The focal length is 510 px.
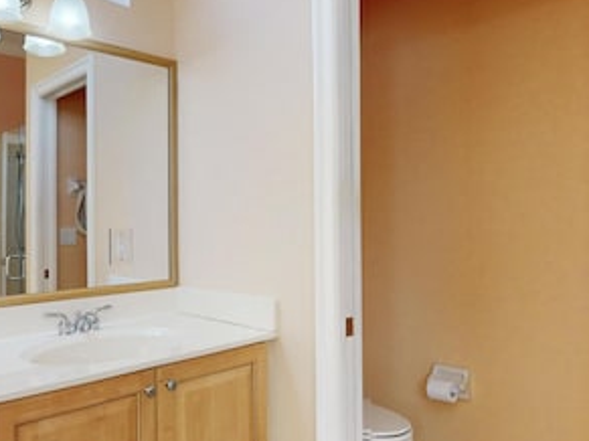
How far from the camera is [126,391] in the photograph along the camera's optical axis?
4.19 ft

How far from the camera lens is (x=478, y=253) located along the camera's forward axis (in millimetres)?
2244

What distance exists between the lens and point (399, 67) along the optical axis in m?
2.47

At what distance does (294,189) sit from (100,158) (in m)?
0.80

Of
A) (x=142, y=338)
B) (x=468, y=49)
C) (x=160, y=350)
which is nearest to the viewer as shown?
(x=160, y=350)

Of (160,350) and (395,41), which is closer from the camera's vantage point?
(160,350)

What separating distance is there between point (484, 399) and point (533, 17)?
1525 millimetres

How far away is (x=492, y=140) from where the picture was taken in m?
2.20

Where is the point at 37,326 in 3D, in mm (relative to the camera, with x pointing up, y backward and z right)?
(-355, -1613, -866)

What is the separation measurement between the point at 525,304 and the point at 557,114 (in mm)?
729

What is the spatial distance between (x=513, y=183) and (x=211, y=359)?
1392mm

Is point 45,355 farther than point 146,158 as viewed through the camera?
No

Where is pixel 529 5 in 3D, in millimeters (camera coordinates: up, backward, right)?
(829, -2094, 880)

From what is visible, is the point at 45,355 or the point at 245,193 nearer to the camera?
the point at 45,355

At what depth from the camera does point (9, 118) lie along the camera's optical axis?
5.31 ft

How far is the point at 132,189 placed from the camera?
1947mm

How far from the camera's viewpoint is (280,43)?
65.4 inches

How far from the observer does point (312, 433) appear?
1.60m

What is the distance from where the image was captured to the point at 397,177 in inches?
98.1

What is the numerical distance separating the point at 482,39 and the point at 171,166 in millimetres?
1380

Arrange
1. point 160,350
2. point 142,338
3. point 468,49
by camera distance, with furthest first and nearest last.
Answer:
point 468,49, point 142,338, point 160,350

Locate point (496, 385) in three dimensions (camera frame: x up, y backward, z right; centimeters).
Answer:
(-67, -219, 80)

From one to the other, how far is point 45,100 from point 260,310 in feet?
3.44
